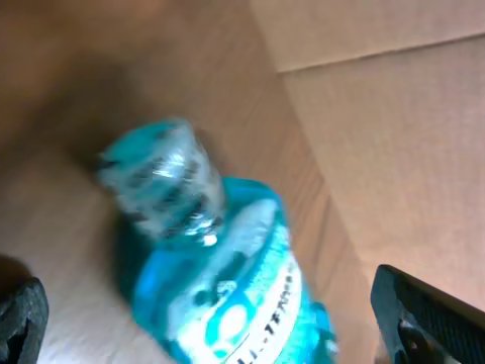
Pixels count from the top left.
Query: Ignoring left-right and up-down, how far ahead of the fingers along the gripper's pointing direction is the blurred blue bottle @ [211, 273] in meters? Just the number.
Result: 0.010
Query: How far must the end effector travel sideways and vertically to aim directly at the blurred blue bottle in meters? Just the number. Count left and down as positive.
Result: (-0.004, -0.001)
